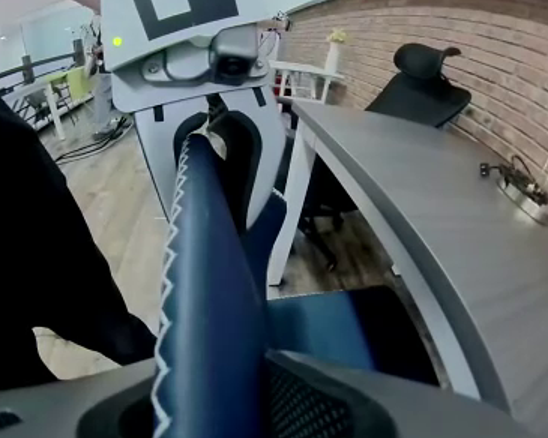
Pick the farther one: point (346,179) or point (134,174). Answer in JSON.
Answer: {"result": "point (134,174)"}
Compute the norm of the vector from point (134,174) to point (290,261). (Unit: cm) Answer in JSON.
Answer: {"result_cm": 135.2}
what's the real distance point (284,92) to point (201,249)
(Unit: cm) Answer in JSON.
Answer: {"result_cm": 187.1}
Guess how far point (201,249) is from the lens. (Unit: cm) Answer in JSON.
Answer: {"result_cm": 9.1}
